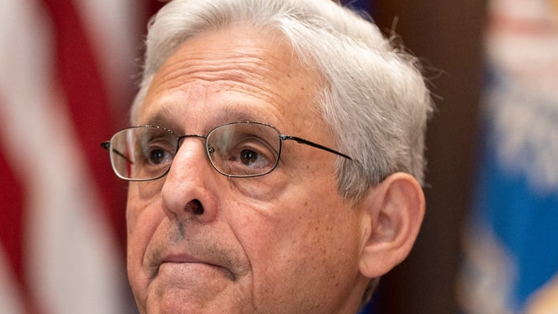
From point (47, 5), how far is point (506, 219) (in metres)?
1.68

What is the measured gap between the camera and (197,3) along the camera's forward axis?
12.8 ft

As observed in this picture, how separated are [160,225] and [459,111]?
304 cm

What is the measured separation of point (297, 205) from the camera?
355 centimetres

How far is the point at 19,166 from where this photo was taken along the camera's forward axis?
6142 millimetres

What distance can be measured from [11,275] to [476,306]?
1.47 meters

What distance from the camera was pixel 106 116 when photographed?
6.21m

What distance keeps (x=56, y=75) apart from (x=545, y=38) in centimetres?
167

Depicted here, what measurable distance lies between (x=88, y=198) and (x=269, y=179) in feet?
8.83

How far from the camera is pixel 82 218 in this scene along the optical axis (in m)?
6.14

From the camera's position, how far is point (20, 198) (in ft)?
20.1

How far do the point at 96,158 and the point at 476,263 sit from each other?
131 cm

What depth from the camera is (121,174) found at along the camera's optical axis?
161 inches

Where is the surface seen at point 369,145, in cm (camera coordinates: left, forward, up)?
(-18, 382, 2)

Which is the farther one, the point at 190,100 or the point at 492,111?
the point at 492,111

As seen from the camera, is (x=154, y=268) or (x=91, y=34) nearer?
(x=154, y=268)

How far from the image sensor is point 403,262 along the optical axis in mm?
6547

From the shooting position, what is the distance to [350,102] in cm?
376

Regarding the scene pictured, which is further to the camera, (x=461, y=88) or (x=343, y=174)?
(x=461, y=88)

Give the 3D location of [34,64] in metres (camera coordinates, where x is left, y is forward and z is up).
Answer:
(0.79, 6.21, 0.30)

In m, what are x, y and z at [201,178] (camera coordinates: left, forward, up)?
(0.14, 3.46, -0.04)
